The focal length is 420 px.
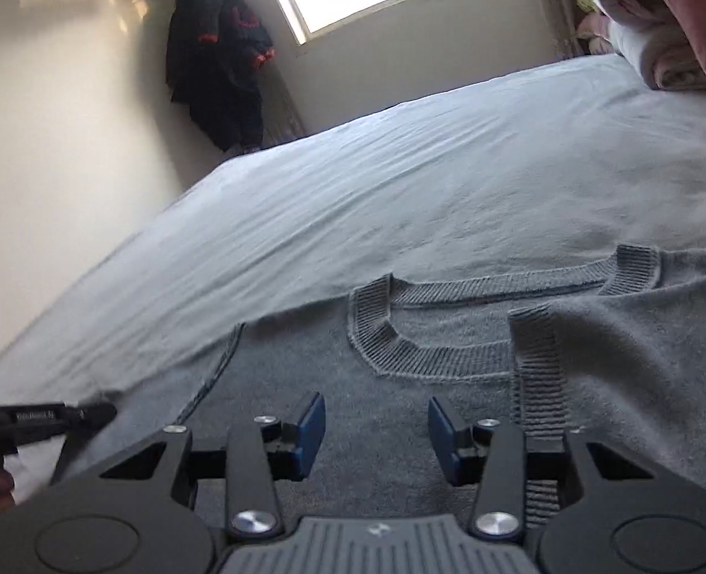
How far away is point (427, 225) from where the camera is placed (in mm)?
363

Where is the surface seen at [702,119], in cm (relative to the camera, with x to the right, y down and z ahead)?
(40.0, -20.3, 32.3)

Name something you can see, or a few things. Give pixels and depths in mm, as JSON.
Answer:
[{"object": "grey knit sweater", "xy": [429, 368], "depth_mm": 207}, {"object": "dark coat", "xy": [222, 61], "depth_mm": 1900}]

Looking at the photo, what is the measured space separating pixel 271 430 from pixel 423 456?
90 mm

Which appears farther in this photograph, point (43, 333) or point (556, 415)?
point (43, 333)

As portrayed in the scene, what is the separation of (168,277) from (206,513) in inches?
19.24

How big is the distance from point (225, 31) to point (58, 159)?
109.1 cm

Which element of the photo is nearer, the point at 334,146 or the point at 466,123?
the point at 466,123

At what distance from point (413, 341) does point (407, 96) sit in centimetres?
213.6

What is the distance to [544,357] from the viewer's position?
0.563 feet

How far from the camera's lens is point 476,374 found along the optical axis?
18.8cm

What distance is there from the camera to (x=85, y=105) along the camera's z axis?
1556mm

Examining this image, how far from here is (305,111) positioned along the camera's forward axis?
2.32 meters

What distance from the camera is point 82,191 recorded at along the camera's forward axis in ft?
5.10

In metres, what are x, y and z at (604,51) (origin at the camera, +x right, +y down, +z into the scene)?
(0.873, -0.853, 1.101)

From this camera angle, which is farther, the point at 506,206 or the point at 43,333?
the point at 43,333

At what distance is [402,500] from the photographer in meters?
0.15

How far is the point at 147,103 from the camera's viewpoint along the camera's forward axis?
1893 mm
